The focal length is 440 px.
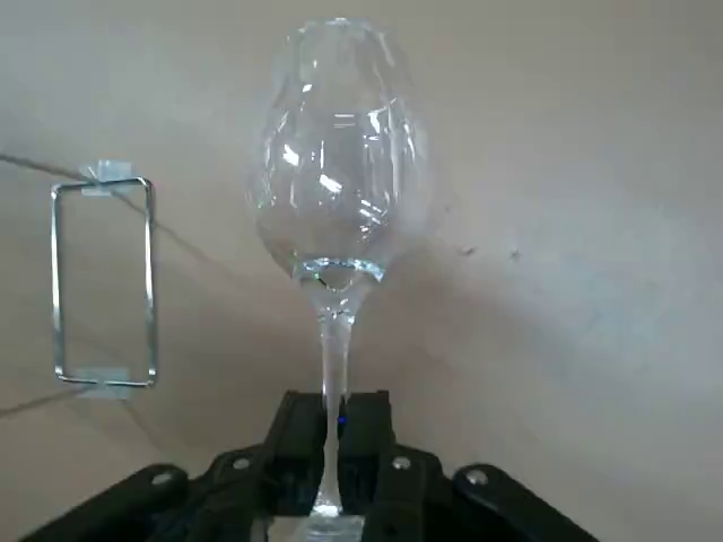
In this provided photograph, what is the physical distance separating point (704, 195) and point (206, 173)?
38.4 centimetres

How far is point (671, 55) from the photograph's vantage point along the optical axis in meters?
0.290

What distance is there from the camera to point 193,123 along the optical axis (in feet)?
1.296

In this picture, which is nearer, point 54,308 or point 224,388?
point 224,388

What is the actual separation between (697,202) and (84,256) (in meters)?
0.522

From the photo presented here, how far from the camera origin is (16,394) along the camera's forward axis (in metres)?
0.461

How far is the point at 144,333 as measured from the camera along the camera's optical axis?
0.414 meters

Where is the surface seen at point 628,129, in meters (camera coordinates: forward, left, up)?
(0.298, -0.181, 0.101)

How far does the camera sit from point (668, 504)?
0.961 feet

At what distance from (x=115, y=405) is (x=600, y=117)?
0.488 metres

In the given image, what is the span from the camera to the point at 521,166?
31.8 cm

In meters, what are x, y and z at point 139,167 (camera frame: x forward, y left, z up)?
(0.412, 0.214, 0.103)

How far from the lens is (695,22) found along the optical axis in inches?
11.24

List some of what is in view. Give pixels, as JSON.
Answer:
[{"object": "goblet", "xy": [337, 169]}]

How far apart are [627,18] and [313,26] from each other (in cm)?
23.2

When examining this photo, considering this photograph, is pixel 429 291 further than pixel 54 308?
No

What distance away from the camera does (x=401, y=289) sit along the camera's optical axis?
1.129 feet

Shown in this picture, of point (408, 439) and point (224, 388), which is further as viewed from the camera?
point (224, 388)
